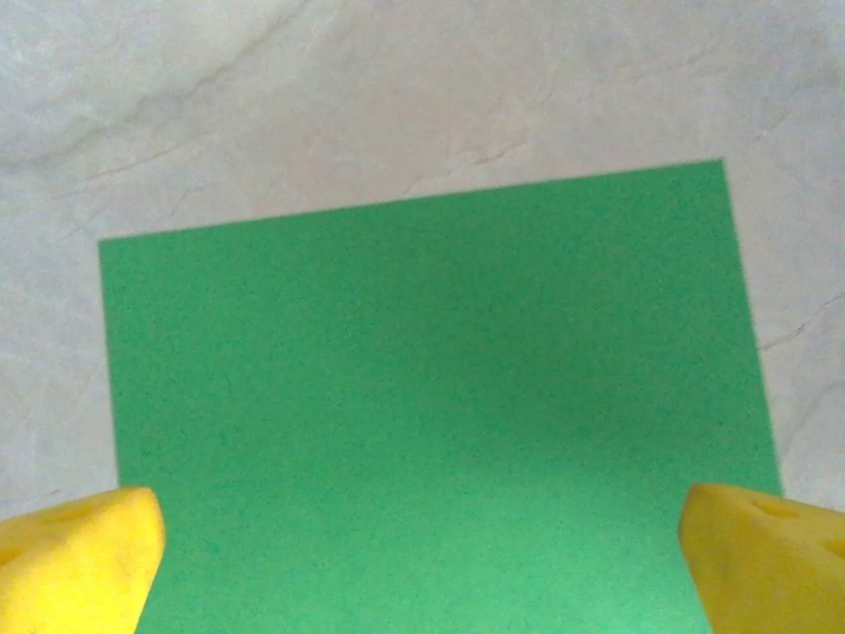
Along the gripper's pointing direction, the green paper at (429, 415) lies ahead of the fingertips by 5.5 centimeters.
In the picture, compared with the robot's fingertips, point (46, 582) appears lower.
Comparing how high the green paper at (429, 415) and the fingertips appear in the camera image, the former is higher.
